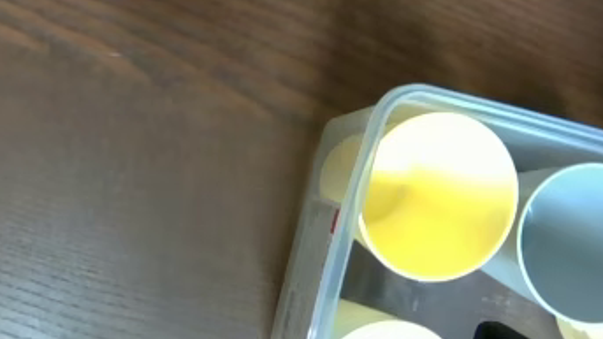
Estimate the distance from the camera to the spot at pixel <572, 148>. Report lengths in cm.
28.9
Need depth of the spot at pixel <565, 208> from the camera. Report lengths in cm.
32.9
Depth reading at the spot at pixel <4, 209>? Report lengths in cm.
29.3
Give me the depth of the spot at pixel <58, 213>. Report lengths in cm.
30.2
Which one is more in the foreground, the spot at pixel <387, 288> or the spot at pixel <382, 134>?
spot at pixel <382, 134>
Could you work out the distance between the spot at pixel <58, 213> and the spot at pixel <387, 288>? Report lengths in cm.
20.0
